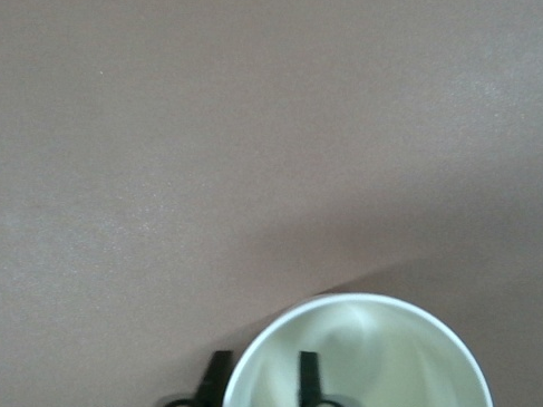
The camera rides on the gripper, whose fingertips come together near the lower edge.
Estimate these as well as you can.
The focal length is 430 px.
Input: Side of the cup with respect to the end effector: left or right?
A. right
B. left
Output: A
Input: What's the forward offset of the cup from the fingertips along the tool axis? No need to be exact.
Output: 0.02 metres.
